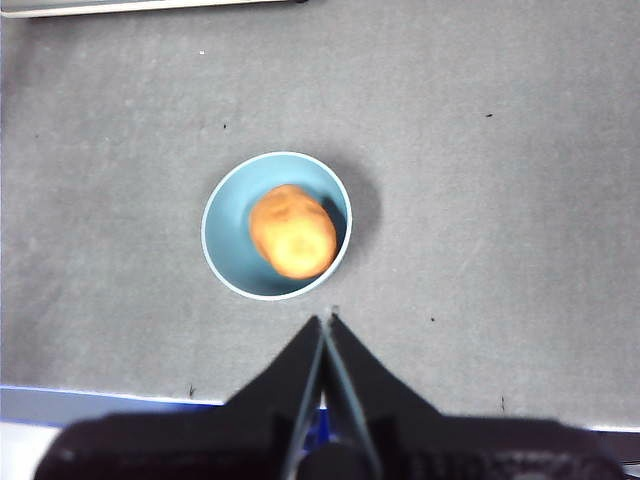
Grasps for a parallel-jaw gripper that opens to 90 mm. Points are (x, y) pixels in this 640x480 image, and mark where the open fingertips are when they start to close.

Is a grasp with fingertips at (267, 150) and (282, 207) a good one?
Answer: Yes

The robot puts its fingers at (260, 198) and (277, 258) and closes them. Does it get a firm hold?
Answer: No

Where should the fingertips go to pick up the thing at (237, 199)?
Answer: [[192, 234], [270, 235]]

